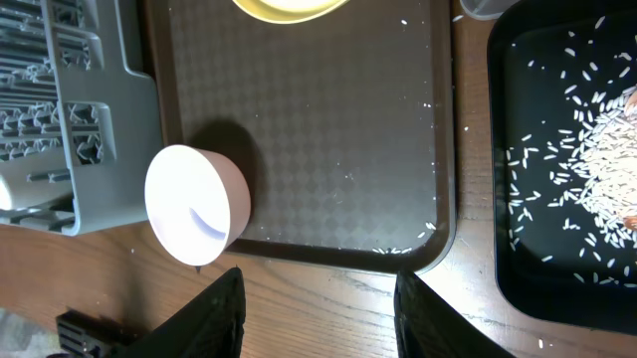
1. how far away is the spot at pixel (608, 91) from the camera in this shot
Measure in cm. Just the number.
19.0
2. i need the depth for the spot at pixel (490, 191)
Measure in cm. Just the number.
22.8
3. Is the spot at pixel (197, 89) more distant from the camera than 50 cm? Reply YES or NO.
NO
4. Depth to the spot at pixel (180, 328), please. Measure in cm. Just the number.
6.5
